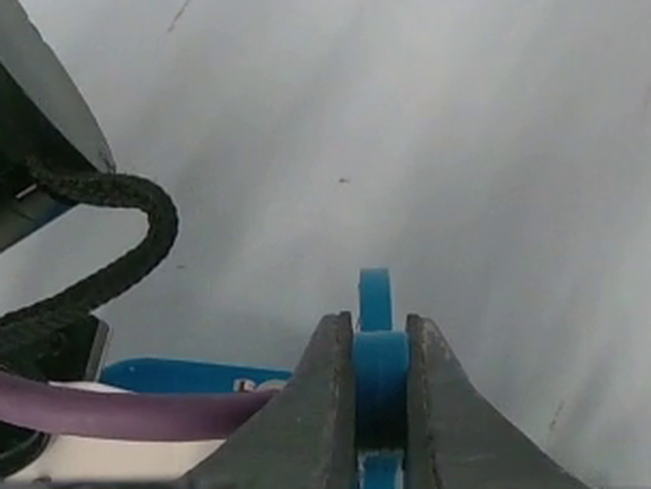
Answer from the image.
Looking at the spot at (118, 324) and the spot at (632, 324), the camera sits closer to the spot at (632, 324).
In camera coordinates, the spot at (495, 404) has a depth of 26.8 cm.
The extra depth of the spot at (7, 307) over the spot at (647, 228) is 8.2 cm.
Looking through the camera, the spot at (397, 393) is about 10.7 cm away.
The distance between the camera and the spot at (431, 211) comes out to 30.0 cm.
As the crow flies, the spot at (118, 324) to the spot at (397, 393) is 23.9 cm.
